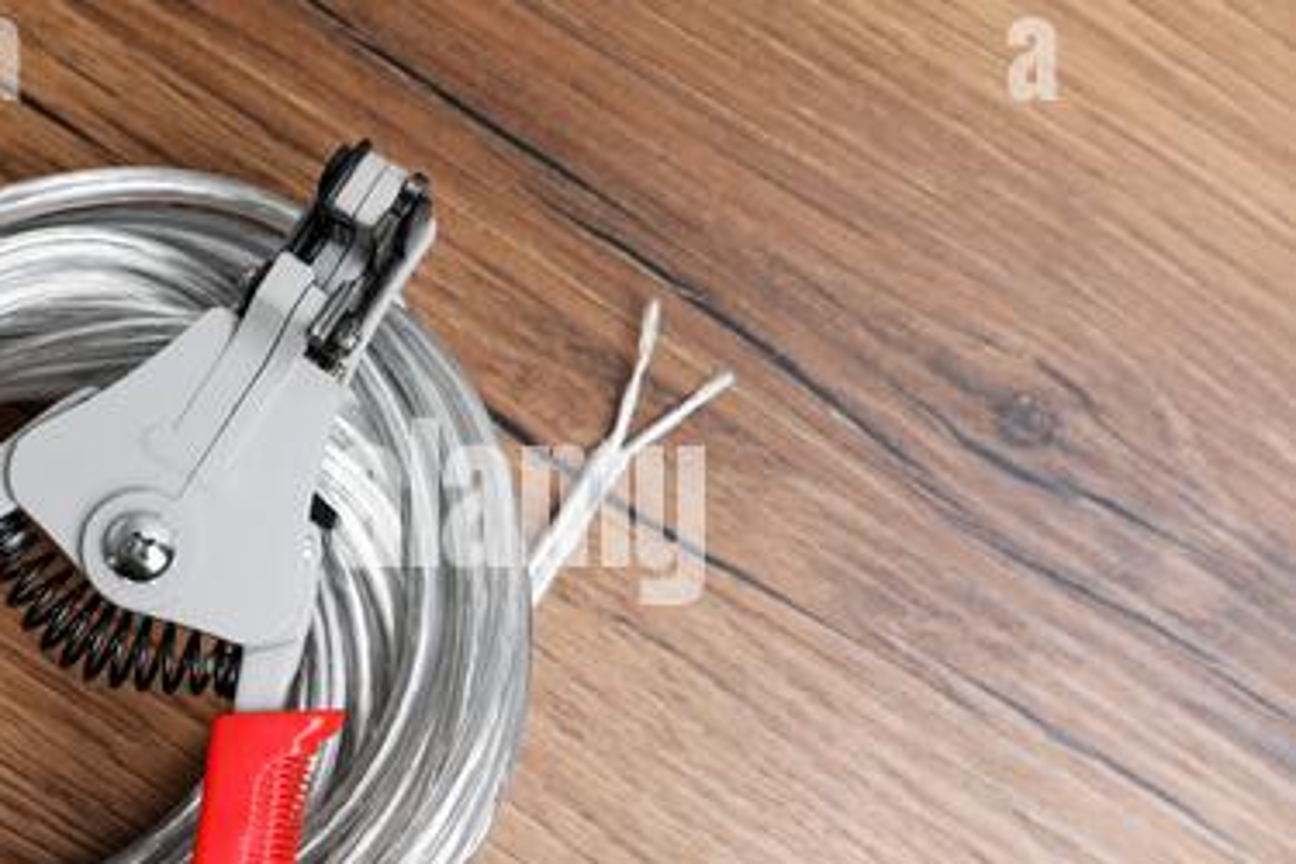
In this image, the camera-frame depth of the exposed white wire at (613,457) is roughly 19.8 inches.
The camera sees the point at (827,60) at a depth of 20.2 inches.
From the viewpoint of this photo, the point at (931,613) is 20.1 inches away.
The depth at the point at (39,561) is 18.1 inches.
